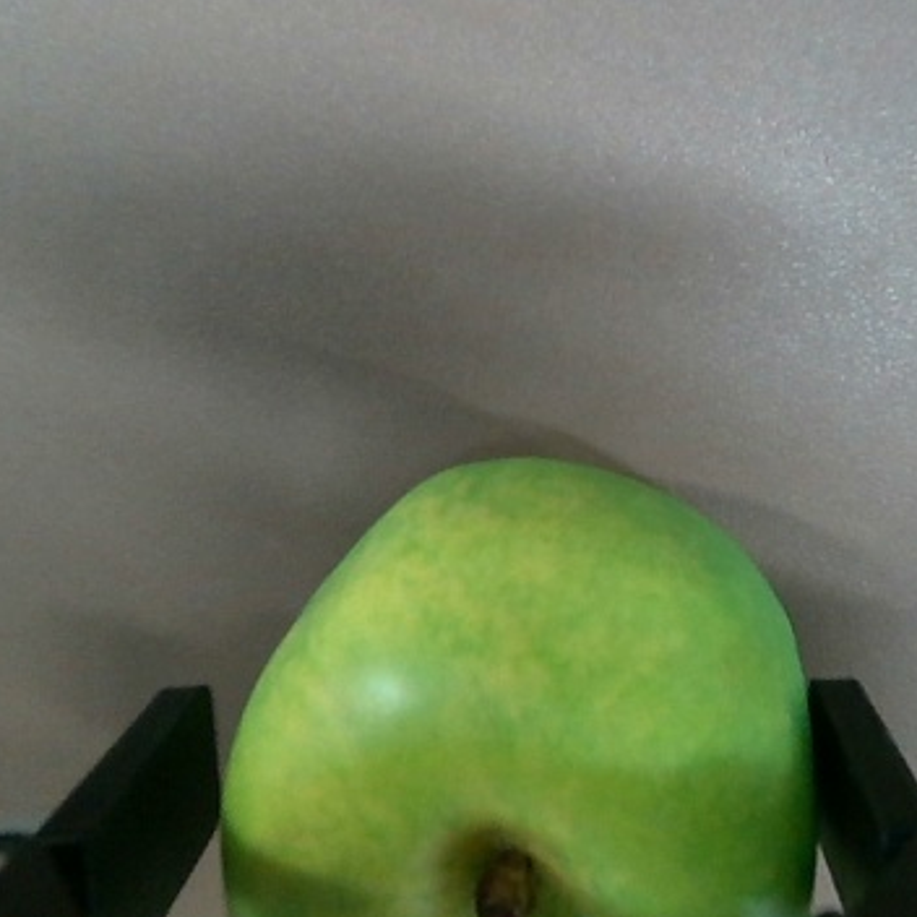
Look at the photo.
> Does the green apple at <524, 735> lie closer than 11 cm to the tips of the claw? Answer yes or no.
Yes.
